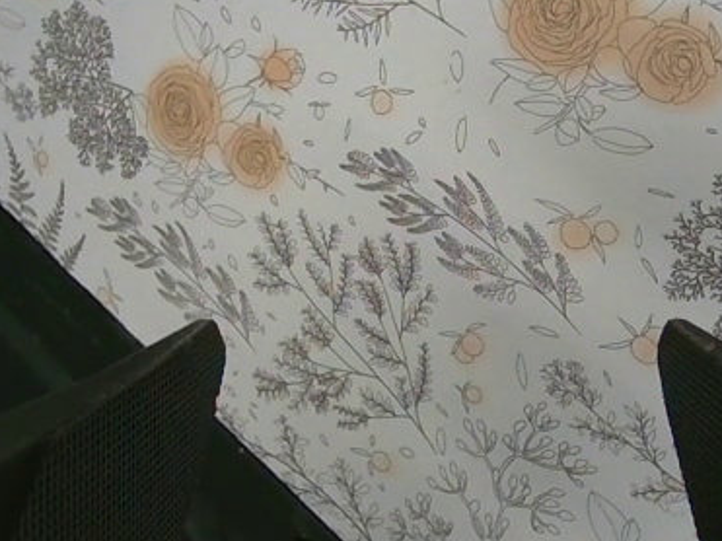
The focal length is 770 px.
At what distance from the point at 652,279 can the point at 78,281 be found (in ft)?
0.903

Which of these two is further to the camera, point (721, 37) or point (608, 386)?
point (608, 386)

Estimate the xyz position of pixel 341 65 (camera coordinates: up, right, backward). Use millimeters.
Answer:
(80, -7, -297)

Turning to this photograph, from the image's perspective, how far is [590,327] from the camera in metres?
0.269

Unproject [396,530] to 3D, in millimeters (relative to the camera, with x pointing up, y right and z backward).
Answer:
(-110, 16, -330)

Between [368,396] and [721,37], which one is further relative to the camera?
[368,396]

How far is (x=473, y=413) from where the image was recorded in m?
0.300

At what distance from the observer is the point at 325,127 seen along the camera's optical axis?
306mm

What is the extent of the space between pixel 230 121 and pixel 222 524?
0.191 metres

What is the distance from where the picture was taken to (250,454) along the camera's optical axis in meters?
0.362

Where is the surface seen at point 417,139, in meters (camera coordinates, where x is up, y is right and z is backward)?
(0.050, 0.022, -0.288)

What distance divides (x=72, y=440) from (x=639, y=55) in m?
0.214

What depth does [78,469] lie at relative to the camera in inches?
3.83

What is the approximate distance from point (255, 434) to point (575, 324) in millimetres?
160

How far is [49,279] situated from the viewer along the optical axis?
402mm

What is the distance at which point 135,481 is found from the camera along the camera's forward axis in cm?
11.3

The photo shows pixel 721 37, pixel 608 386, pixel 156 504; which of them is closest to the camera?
pixel 156 504

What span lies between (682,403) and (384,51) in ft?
0.639

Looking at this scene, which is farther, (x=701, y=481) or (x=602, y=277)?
(x=602, y=277)

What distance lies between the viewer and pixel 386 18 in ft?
0.931

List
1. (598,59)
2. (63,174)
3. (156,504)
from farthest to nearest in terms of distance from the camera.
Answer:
(63,174), (598,59), (156,504)

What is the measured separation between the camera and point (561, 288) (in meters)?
0.272

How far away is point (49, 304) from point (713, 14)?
336 mm
